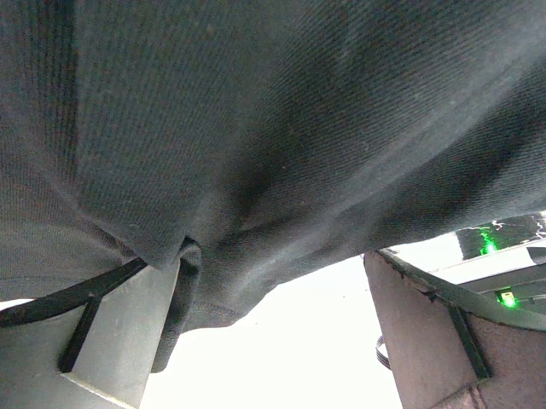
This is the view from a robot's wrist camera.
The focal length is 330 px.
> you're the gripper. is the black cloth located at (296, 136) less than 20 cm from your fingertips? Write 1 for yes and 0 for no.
1
